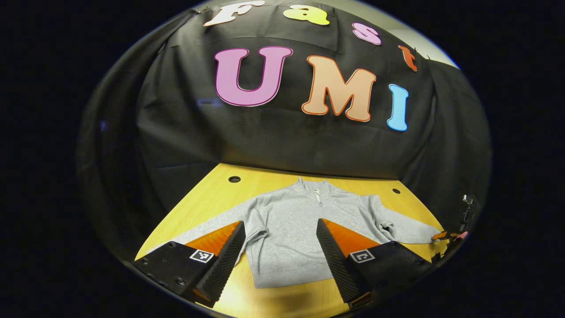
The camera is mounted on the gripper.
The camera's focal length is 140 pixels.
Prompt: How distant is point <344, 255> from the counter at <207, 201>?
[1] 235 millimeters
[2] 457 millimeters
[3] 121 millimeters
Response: [2]

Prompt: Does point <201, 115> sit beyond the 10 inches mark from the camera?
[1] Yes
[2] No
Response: [1]

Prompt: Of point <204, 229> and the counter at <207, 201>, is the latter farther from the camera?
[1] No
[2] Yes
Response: [2]

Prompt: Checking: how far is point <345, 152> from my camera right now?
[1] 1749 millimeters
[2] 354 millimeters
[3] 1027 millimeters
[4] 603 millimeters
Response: [4]

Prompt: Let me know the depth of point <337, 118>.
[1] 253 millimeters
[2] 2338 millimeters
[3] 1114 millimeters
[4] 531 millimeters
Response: [4]

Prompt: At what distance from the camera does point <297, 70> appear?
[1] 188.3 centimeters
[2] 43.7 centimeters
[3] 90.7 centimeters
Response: [2]

